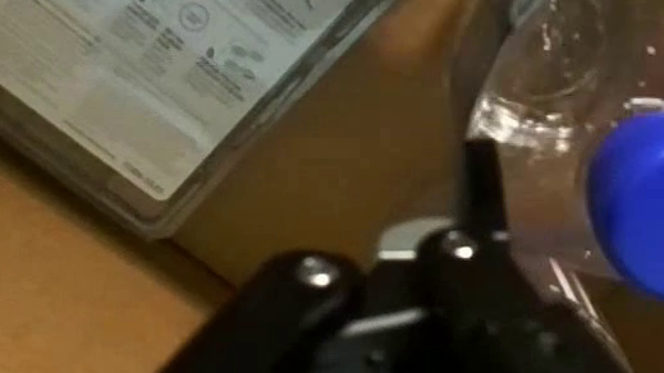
The range from the camera to the surface at (133, 64) is 31 cm.
The distance from the camera to the surface at (324, 319) is 11 cm.
Measured in 3D, the distance from the surface at (324, 319) to the surface at (99, 243) is 22 cm.
The surface at (133, 64) and the surface at (412, 291) sit about 20 cm from each other.
Between the surface at (99, 243) and the surface at (412, 291), the one lying at greater depth is the surface at (99, 243).
